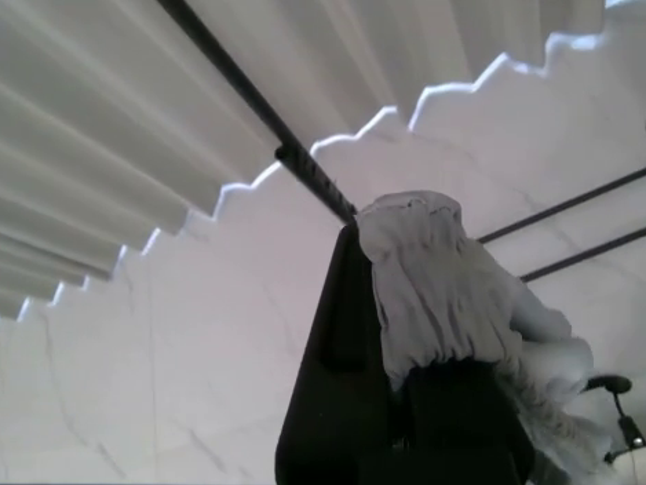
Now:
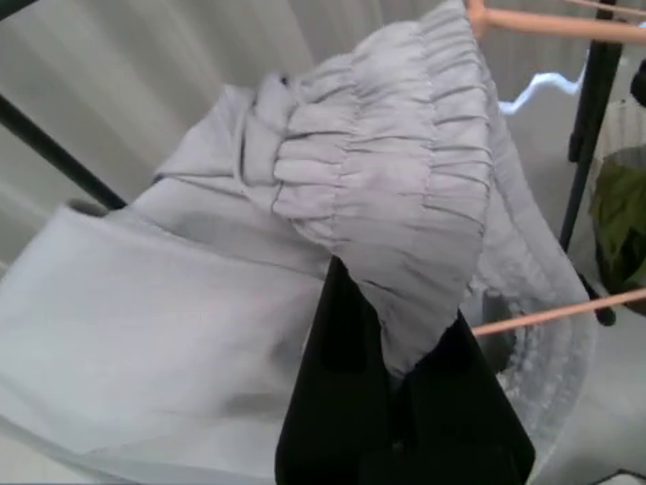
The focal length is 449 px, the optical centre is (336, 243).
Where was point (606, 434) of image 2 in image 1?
out of view
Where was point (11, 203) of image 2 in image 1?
[116, 95]
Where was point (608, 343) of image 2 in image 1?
out of view
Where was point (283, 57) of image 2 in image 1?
out of view
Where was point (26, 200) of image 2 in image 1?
[129, 93]
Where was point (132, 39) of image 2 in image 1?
out of view
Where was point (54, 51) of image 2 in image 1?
out of view
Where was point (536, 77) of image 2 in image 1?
out of view
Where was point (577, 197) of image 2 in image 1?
out of view
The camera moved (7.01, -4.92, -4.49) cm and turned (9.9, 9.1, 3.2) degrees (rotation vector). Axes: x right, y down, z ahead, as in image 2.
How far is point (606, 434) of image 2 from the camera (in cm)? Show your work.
Match in image 1: out of view, so can't triangulate
Depth ≈ 102.2 cm
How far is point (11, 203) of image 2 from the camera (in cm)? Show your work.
Match in image 1: (116, 95)
Lens distortion: small
Without the rotation = (116, 95) rotated by (-9.9, -9.1, -3.2) degrees = (24, 182)
Parallax in y = 182 - 203 = -21 px
Pixels from centre = 182 - 243 = -61 px
Depth = (focal length * move down - pixels from centre * move ahead) / parallax = (449 * (-4.92) - (-61) * (-4.49)) / (-21) = (-2209.08 - 273.89) / (-21) = -2482.97 / (-21) = 118.2 cm
